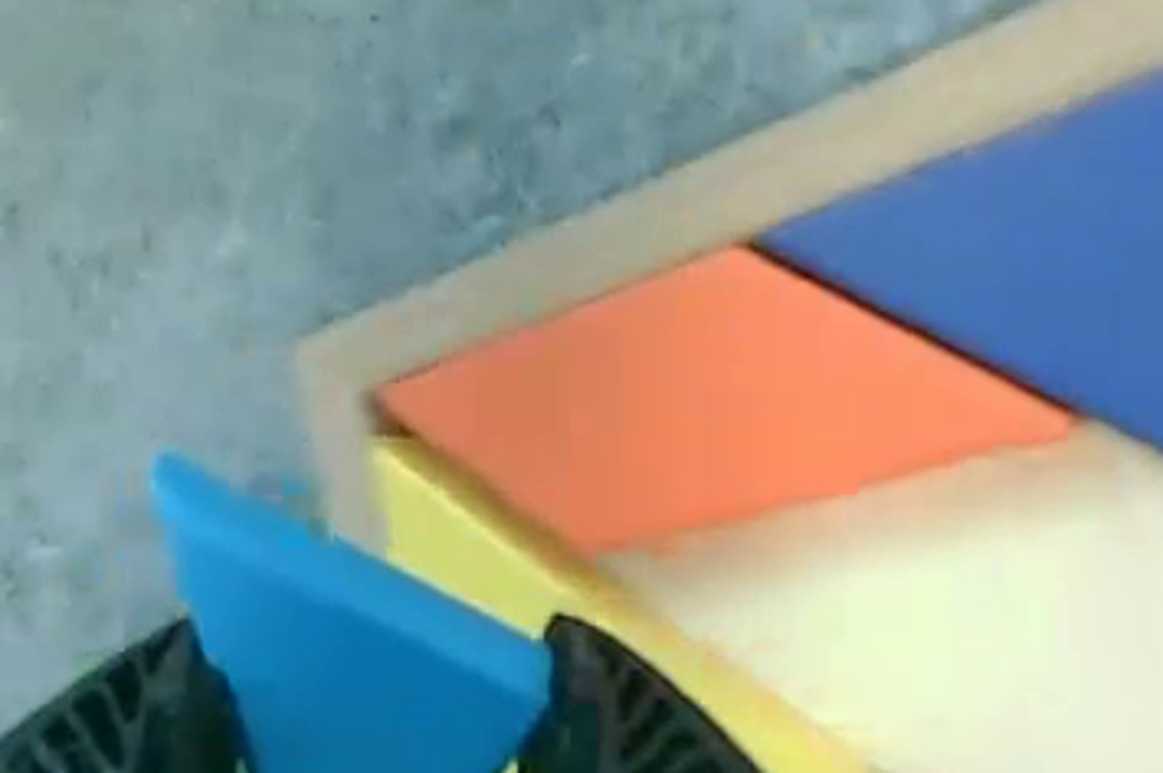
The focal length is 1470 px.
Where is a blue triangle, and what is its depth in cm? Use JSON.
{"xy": [388, 699], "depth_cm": 11.6}
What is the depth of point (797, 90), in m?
0.146
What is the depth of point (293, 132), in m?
0.195
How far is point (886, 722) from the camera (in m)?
0.138
